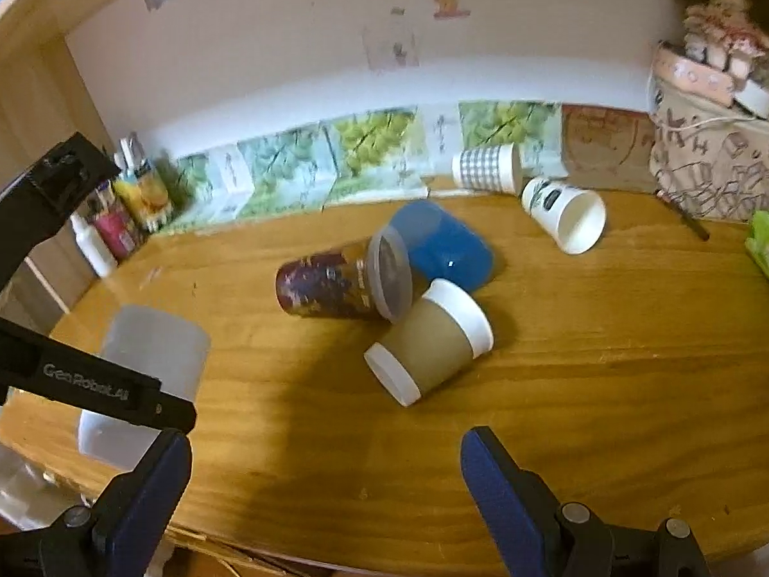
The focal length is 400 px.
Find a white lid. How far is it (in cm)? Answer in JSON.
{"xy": [462, 313], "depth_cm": 27.1}
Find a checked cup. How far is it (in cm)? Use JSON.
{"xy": [489, 167], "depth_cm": 44.0}
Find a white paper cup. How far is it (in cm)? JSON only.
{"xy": [566, 215], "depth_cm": 34.1}
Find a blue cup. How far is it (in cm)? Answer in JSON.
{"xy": [444, 250], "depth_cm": 35.3}
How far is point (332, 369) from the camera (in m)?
0.352
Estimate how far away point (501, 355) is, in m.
0.312
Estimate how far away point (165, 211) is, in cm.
67.4
